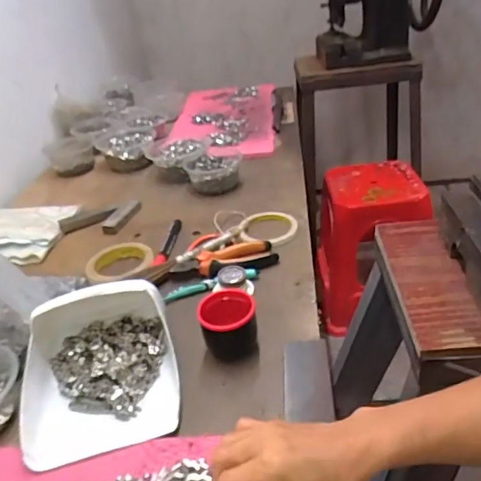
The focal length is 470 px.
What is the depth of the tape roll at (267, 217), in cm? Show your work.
Edge pixels: (240, 222), (296, 233)
True span across the line of sight ~ 9.4 cm
Span in the image = sqrt((296 - 240)**2 + (233 - 222)**2) = 57 px
Depth = focal length * true span / span in the image = 470 * 9.4 / 57 = 77.5 cm
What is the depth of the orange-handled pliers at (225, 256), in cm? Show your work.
Edge pixels: (170, 271), (278, 254)
True span across the line of sight ~ 16.0 cm
Span in the image = sqrt((278 - 170)**2 + (271 - 254)**2) = 109 px
Depth = focal length * true span / span in the image = 470 * 16.0 / 109 = 69.0 cm
